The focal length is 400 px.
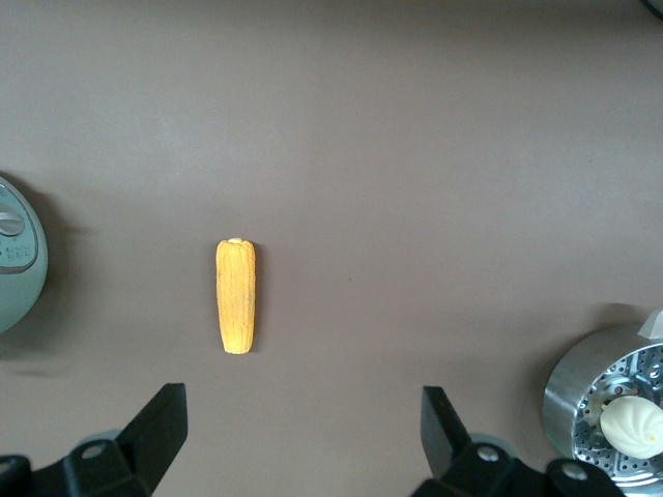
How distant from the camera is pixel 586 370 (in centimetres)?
50.9

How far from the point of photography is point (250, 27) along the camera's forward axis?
531 mm

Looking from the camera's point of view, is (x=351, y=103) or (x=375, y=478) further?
(x=375, y=478)

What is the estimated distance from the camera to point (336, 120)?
1.766 feet

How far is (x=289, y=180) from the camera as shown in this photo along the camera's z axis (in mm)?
548

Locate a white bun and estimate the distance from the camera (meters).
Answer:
(631, 422), 0.515 meters

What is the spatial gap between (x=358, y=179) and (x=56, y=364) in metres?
0.519

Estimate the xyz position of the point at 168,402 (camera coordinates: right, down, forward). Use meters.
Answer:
(-0.056, 0.051, 0.133)

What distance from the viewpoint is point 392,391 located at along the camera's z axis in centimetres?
57.3

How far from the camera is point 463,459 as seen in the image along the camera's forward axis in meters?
0.104

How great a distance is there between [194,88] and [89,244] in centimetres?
26.6

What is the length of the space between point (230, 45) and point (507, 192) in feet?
1.382

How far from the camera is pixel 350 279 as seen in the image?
55.9 cm

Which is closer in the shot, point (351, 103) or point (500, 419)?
point (351, 103)

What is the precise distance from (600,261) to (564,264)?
4.9cm

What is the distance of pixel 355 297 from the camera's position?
0.561 meters

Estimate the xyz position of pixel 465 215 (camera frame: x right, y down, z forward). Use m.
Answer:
(0.179, -0.047, 0.545)

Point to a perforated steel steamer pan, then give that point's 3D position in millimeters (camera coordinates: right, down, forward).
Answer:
(579, 387), at (312, 175, 505)

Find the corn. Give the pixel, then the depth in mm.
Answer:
(236,294), 525 mm
